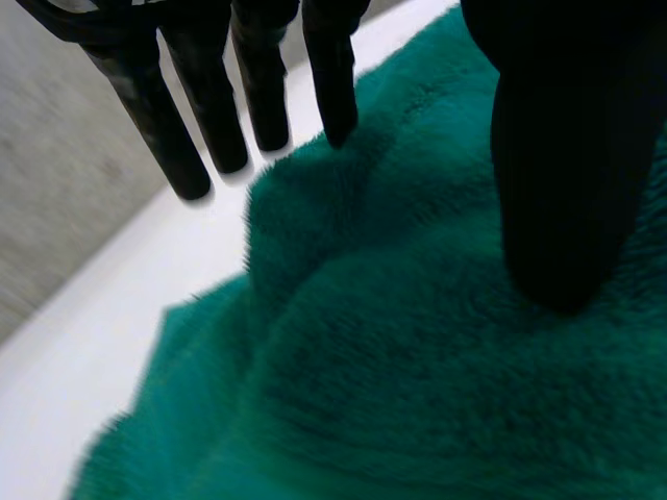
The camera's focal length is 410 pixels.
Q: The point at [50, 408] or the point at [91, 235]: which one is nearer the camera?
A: Of the point at [50, 408] and the point at [91, 235], the lower depth value goes to the point at [50, 408].
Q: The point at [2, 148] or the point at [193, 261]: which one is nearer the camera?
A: Of the point at [2, 148] and the point at [193, 261], the lower depth value goes to the point at [193, 261].
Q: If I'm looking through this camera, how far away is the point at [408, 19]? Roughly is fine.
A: The distance between the lens and the point at [408, 19] is 57 cm.
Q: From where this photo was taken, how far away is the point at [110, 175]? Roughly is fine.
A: From the lens, the point at [110, 175] is about 60 cm away.
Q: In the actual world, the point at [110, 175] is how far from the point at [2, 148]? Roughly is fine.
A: Measured point to point, the point at [110, 175] and the point at [2, 148] are 13 cm apart.
